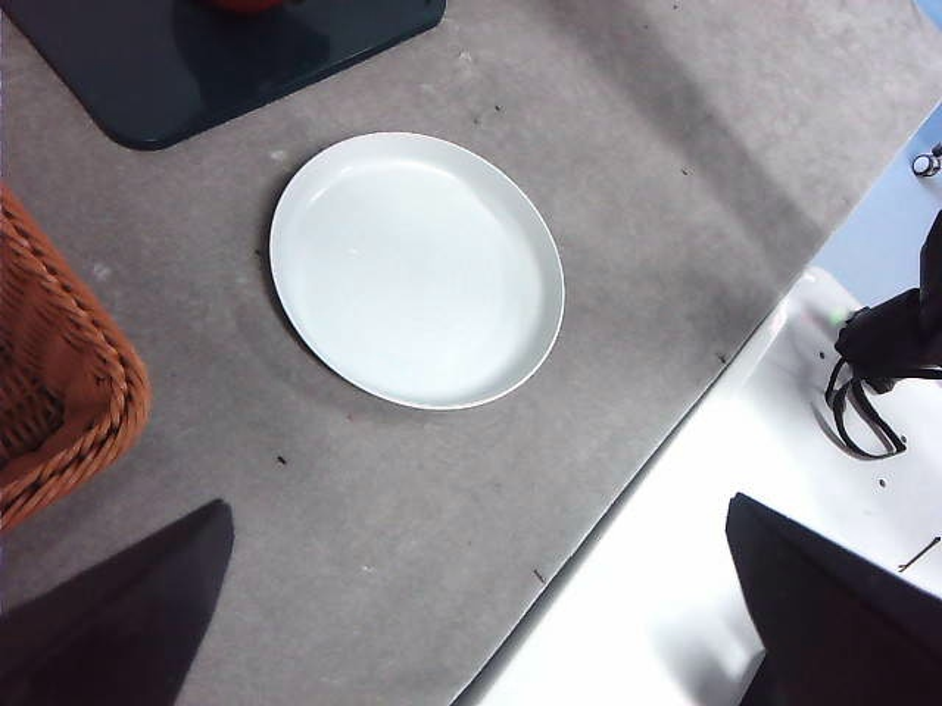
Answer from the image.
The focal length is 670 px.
the white plate located at <417, 268> lateral displacement relative to the gripper: 42 millimeters to the left
end effector approach distance the white plate located at <417, 268>: 311 millimeters
